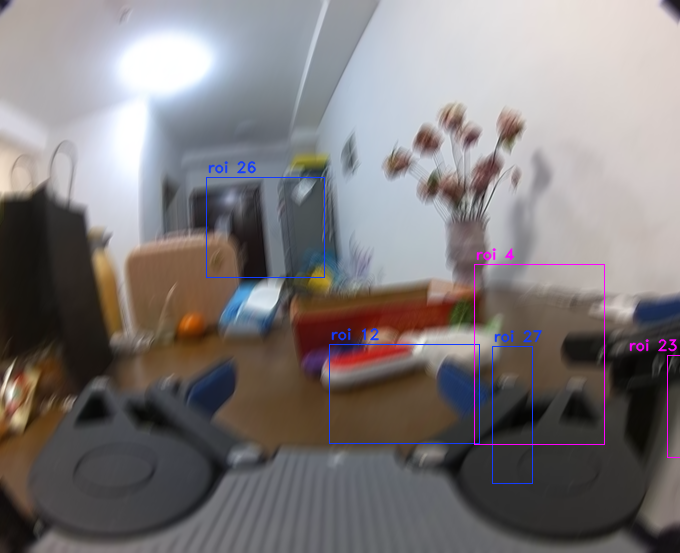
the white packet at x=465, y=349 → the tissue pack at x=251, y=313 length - 42.9 cm.
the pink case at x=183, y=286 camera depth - 72.0 cm.
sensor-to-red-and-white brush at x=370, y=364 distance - 38.1 cm.
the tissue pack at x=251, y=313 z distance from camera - 63.1 cm.
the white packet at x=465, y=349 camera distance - 36.3 cm.
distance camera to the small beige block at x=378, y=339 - 46.1 cm.
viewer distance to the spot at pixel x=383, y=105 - 180.9 cm.
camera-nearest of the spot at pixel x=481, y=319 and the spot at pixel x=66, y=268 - The spot at pixel x=66, y=268.
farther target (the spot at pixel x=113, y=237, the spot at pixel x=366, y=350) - The spot at pixel x=113, y=237.
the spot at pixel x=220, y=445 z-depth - 6.1 cm.
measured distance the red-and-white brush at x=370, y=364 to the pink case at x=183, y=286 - 55.0 cm.
